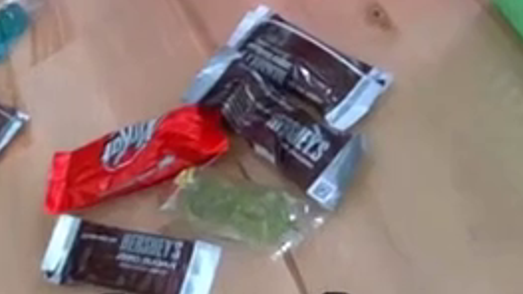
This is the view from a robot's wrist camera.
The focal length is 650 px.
### If this picture were projected onto a screen, which side would the red candy seen at column 136, row 159 be on for the audience in front: left or right?
A: left B: right
A: left

### Tapping the red candy seen at column 136, row 159 on its right edge sends it which way, toward the centre or away from the centre of the image?
A: toward the centre B: away from the centre
B: away from the centre

